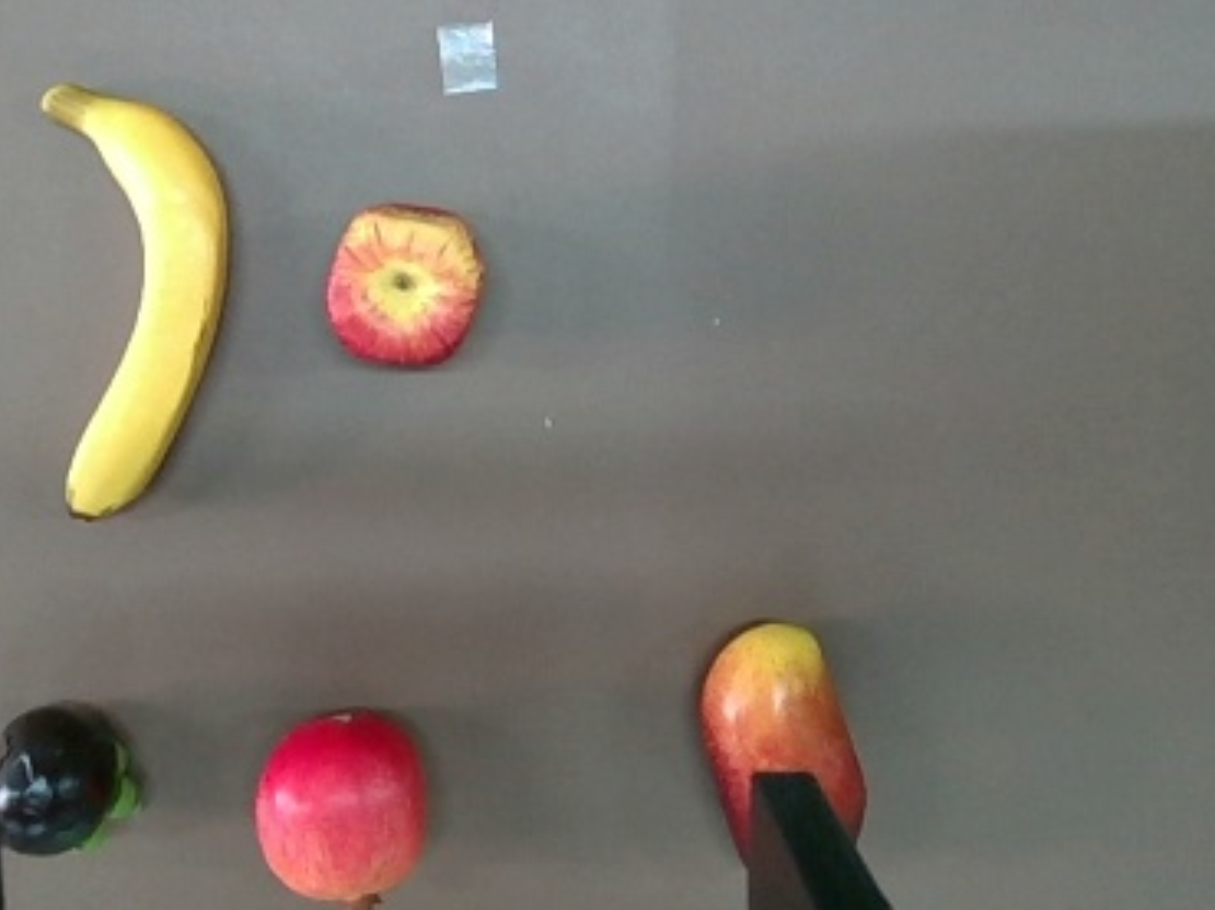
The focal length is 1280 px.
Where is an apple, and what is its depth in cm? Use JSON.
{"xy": [770, 704], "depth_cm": 55.1}
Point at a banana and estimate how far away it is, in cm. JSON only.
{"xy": [149, 149], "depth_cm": 54.7}
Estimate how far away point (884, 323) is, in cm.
58.1
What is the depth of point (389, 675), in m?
0.599
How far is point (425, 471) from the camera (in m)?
0.589
